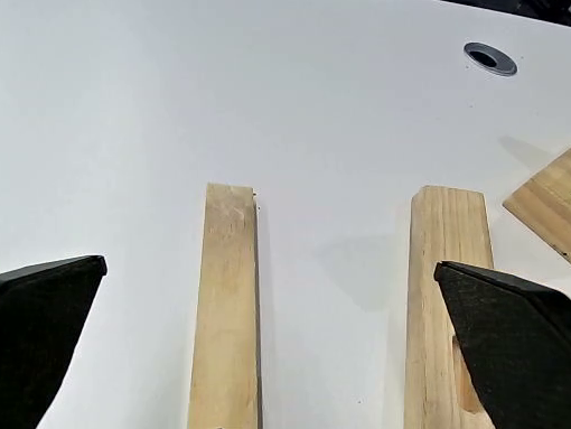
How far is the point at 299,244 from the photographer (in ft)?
0.613

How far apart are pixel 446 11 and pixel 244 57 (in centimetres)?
29.7

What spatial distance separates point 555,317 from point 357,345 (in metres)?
0.108

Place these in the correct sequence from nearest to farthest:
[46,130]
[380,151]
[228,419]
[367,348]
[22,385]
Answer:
[22,385] → [228,419] → [367,348] → [46,130] → [380,151]

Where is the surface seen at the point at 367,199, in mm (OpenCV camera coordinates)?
(53, -9, 220)

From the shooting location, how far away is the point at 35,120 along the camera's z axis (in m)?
0.204

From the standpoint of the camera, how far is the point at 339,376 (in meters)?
0.147

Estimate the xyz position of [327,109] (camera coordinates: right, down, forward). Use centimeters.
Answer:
(3.2, -8.1, 27.0)

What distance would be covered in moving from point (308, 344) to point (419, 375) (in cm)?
4.8

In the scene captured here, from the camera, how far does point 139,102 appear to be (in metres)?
0.230

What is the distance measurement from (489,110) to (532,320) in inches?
12.23

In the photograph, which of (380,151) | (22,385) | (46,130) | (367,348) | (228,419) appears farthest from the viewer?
(380,151)

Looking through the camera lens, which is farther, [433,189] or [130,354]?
[433,189]

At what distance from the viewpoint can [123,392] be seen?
12.4 centimetres

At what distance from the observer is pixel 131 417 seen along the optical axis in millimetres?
120

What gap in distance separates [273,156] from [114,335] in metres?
0.140

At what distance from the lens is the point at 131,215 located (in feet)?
0.578

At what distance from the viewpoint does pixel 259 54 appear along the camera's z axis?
0.297 metres

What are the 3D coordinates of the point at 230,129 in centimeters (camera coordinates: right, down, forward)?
(-3.8, -5.7, 23.3)

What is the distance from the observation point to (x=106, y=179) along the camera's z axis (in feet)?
0.616

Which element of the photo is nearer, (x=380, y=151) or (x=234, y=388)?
(x=234, y=388)

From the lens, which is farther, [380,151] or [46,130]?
[380,151]

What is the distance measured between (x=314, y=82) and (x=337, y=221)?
0.462 ft
